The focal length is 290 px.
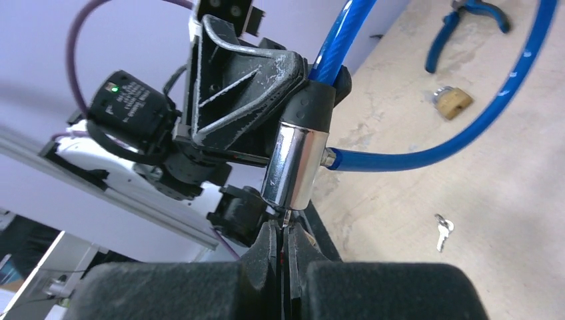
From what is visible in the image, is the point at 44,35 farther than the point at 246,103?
Yes

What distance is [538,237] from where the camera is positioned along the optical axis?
23.6 cm

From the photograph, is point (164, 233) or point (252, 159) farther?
point (164, 233)

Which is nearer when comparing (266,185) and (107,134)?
(266,185)

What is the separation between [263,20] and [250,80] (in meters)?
0.560

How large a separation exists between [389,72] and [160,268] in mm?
600

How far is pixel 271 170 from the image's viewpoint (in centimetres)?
13.1

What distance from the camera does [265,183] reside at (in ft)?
0.442

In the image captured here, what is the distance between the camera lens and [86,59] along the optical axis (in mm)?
606

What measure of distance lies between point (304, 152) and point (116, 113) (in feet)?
0.619

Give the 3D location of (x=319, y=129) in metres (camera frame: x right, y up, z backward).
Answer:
(0.014, 0.015, -0.126)

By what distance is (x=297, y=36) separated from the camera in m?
0.669

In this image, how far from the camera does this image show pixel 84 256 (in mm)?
1044

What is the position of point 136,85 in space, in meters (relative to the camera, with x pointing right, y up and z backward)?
(-0.130, 0.067, -0.247)

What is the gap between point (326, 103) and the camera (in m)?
0.127

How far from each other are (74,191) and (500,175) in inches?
38.82

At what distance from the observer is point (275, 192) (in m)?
0.129
